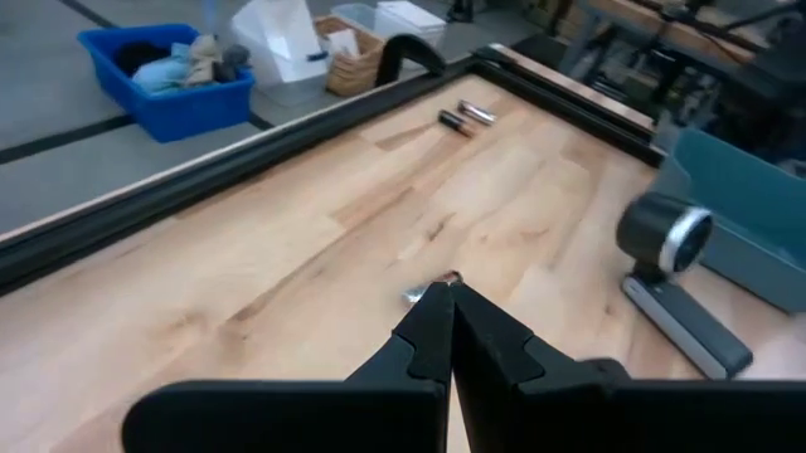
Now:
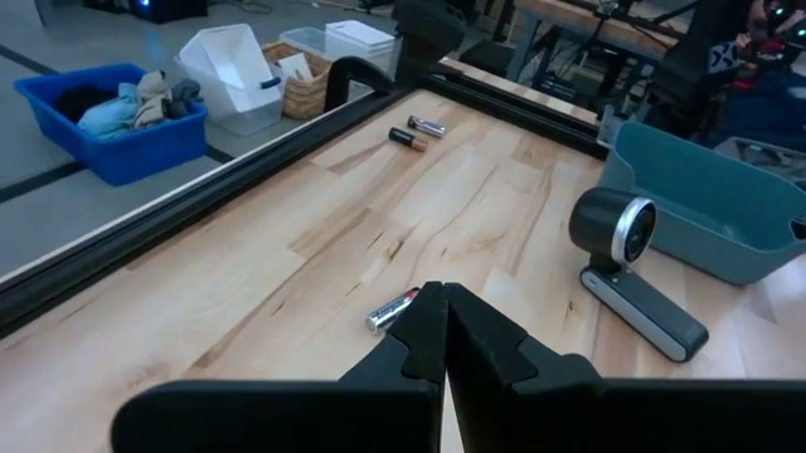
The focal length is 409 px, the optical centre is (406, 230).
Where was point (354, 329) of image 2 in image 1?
[390, 303]
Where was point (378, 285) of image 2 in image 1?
[415, 263]
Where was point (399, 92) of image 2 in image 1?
[451, 75]
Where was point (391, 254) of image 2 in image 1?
[430, 236]
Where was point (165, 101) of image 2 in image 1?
[215, 64]
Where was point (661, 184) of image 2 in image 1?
[716, 196]
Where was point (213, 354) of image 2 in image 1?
[251, 310]
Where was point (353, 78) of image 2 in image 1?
[407, 56]
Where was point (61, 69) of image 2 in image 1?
[121, 24]
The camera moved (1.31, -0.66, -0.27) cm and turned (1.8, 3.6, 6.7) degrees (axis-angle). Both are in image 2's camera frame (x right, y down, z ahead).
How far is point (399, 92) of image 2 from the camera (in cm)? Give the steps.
In image 1: (451, 75)
Lens distortion: small
Without the rotation = (451, 75) rotated by (-1.8, -3.6, -6.7) degrees = (407, 87)
Shift in x = 407 - 399 = 8 px, too small to triangulate
Estimated depth: about 58.8 cm
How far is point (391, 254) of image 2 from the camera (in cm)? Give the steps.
In image 1: (430, 236)
Lens distortion: small
Without the rotation = (430, 236) rotated by (-1.8, -3.6, -6.7) degrees = (406, 247)
Shift in x = 406 - 391 = 15 px
Pixels from centre = 406 - 406 = 0 px
Depth = (focal length * move right - pixels from centre * move ahead) / shift = (409 * 1.31 - 0 * (-0.27)) / 15 = (535.79 - 0) / 15 = 535.79 / 15 = 35.7 cm
